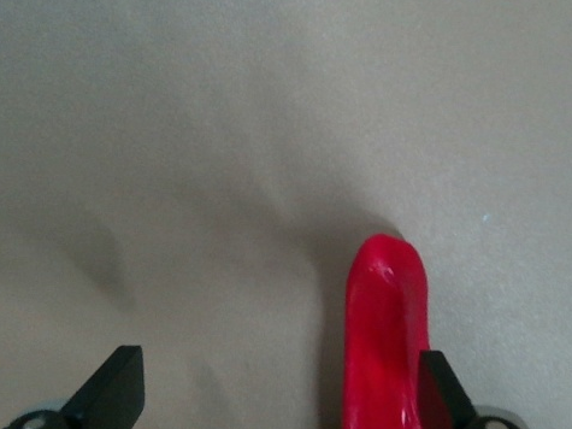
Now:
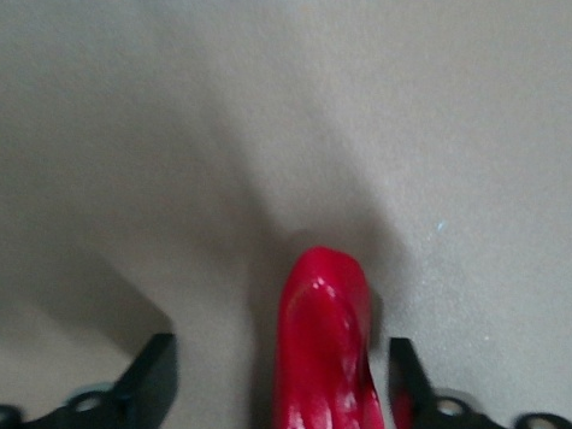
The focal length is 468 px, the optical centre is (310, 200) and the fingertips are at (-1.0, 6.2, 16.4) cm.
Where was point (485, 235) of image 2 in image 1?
[527, 224]
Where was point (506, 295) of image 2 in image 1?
[551, 277]
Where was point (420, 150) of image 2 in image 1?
[462, 154]
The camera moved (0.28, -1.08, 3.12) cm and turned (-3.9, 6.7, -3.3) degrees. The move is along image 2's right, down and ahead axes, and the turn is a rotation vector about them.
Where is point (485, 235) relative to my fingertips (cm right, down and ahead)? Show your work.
Same point in image 1: (527, 224)
Lens distortion: small
Corrected for the turn = (527, 224) rotated by (3.9, -6.7, 3.3) degrees = (463, 202)
Disparity in y = 202 - 235 = -33 px
Pixels from centre = 202 - 200 = 2 px
Depth = (focal length * move down - pixels from centre * move ahead) / disparity = (468 * (-1.08) - 2 * 3.12) / (-33) = (-505.44 - 6.24) / (-33) = -511.68 / (-33) = 15.5 cm
Right of the camera = (x - centre x) * depth / focal length = (485 - 310) * 15.5 / 468 = 5.8 cm
Down from the camera = (y - centre y) * depth / focal length = (235 - 200) * 15.5 / 468 = 1.2 cm
Offset = (right, down, depth) - fingertips = (5.8, 1.2, 15.5) - (-1.0, 6.2, 16.4) = (6.8, -5.0, -0.9) cm
Is that point where the fingertips would close? no
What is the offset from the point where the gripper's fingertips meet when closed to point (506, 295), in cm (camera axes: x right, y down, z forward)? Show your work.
Same point in image 1: (551, 277)
Lens distortion: small
Corrected for the turn = (551, 277) rotated by (3.9, -6.7, 3.3) degrees = (480, 253)
Disparity in y = 253 - 295 = -42 px
Pixels from centre = 253 - 200 = 53 px
Depth = (focal length * move down - pixels from centre * move ahead) / disparity = (468 * (-1.08) - 53 * 3.12) / (-42) = (-505.44 - 165.36) / (-42) = -670.8 / (-42) = 16.0 cm
Right of the camera = (x - centre x) * depth / focal length = (506 - 310) * 16.0 / 468 = 6.7 cm
Down from the camera = (y - centre y) * depth / focal length = (295 - 200) * 16.0 / 468 = 3.2 cm
Offset = (right, down, depth) - fingertips = (6.7, 3.2, 16.0) - (-1.0, 6.2, 16.4) = (7.7, -3.0, -0.4) cm
Is that point where the fingertips would close? no
